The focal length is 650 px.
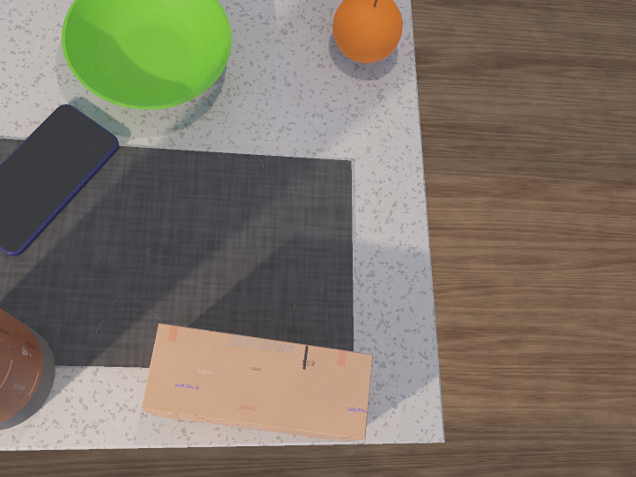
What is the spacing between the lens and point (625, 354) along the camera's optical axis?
4.908 feet

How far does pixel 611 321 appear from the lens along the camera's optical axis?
1.517 m

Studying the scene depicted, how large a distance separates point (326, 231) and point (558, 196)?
1.160 metres

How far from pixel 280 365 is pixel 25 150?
1.029ft

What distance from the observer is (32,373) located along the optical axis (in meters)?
0.476

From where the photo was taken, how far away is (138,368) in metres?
0.548

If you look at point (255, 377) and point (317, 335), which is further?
point (317, 335)

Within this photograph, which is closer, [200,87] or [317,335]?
[317,335]

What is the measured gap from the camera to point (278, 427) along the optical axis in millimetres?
462

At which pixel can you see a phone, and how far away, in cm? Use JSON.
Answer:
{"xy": [39, 179], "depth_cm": 57.7}

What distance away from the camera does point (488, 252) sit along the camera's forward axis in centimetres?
153.1

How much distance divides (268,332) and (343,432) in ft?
0.439

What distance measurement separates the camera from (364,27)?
0.618 m

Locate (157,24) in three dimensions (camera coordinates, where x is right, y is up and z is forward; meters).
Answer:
(-0.162, 0.217, 0.652)

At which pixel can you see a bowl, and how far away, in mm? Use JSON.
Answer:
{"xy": [146, 40], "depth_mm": 645}

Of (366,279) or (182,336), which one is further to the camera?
(366,279)

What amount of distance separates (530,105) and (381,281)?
48.96 inches

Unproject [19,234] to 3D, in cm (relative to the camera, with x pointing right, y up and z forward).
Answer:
(-25.9, 0.3, 55.9)

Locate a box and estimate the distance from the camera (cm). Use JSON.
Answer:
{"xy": [259, 384], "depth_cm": 46.9}

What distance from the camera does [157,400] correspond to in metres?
0.456
